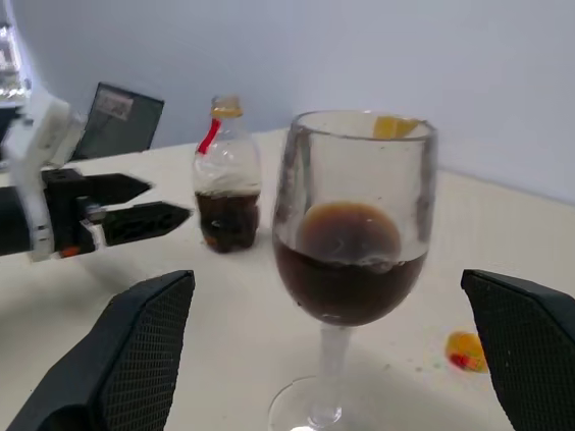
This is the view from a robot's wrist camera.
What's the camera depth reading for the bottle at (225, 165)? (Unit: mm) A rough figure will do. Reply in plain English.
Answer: 349 mm or so.
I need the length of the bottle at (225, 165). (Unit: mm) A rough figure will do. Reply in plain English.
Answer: close to 145 mm
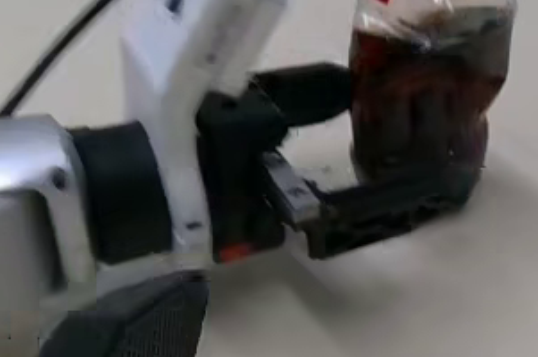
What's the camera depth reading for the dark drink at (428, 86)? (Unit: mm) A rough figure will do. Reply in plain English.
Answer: 264 mm or so.
